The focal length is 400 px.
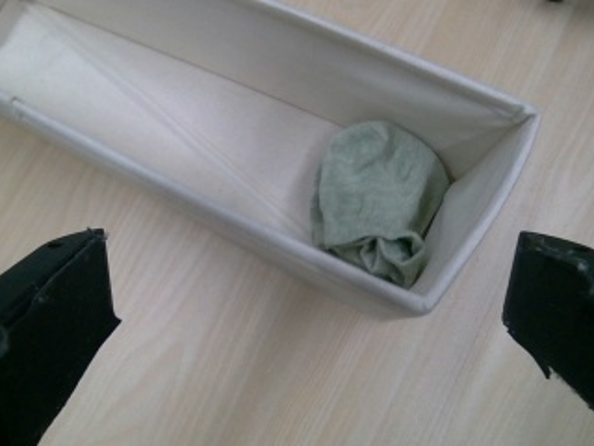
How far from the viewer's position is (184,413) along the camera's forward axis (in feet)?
0.821

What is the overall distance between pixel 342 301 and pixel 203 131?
0.153 meters

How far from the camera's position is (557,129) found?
27.6cm

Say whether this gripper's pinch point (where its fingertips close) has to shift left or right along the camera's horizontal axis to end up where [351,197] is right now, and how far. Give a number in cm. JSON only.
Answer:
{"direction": "right", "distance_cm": 2.7}

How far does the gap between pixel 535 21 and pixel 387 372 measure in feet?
0.872

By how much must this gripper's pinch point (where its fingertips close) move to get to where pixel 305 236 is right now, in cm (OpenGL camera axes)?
(0.3, -0.1, -14.8)

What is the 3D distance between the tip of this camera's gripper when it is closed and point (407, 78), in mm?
119

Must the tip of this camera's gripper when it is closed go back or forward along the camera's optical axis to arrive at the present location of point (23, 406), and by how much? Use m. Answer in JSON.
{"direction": "back", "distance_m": 0.055}

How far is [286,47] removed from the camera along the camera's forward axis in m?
0.220

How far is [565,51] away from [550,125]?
0.191ft

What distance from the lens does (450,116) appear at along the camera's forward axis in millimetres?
200

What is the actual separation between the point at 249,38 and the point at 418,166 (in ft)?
0.398

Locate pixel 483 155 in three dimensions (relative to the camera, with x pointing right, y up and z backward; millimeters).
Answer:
(96, 35, -215)

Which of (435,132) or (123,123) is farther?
(123,123)

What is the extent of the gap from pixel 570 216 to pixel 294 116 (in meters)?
0.189

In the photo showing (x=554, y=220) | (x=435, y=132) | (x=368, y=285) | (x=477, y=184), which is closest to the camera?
(x=368, y=285)

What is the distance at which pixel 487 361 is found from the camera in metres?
0.247

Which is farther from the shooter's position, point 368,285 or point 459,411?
point 459,411

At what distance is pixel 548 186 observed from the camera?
0.878 feet

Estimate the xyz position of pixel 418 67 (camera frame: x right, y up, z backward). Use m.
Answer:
(0.053, 0.069, -0.181)

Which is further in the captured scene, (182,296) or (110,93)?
(110,93)

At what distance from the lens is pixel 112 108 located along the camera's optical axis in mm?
293

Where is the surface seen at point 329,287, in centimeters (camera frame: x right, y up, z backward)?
(1.7, -3.5, -22.1)

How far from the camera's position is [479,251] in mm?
261

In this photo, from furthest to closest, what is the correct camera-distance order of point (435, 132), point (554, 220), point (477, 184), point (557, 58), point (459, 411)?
point (557, 58) → point (554, 220) → point (459, 411) → point (435, 132) → point (477, 184)

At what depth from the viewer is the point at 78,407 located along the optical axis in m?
0.255

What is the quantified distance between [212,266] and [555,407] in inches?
8.73
